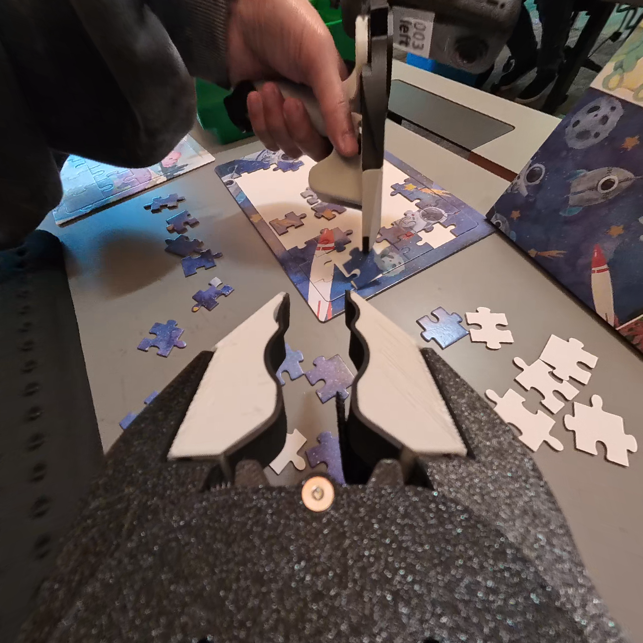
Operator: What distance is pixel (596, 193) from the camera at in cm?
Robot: 20.8 centimetres
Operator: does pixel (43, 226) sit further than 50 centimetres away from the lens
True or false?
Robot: false
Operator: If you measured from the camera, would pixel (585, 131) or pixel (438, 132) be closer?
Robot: pixel (585, 131)
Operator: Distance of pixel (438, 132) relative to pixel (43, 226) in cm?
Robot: 53.8 centimetres
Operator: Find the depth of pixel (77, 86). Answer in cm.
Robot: 18.7 centimetres
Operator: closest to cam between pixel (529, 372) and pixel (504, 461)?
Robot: pixel (504, 461)
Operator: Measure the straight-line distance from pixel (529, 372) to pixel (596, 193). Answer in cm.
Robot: 14.9 centimetres
